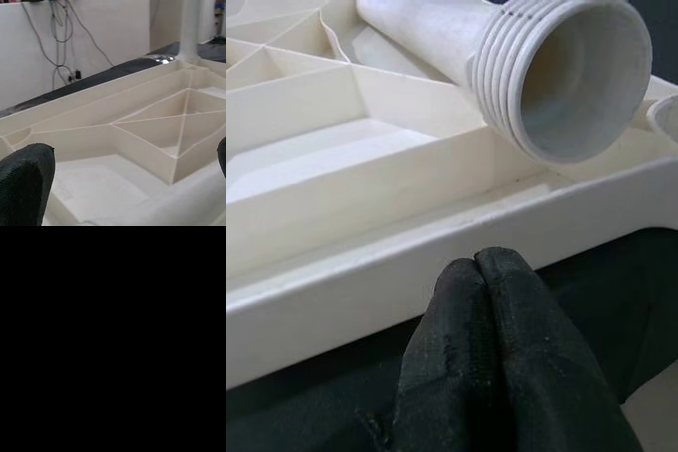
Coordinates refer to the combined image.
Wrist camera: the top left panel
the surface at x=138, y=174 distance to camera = 27.9 cm
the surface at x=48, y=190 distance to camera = 9.6 cm
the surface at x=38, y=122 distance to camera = 37.4 cm
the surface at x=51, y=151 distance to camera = 9.9 cm
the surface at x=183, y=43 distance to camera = 56.6 cm
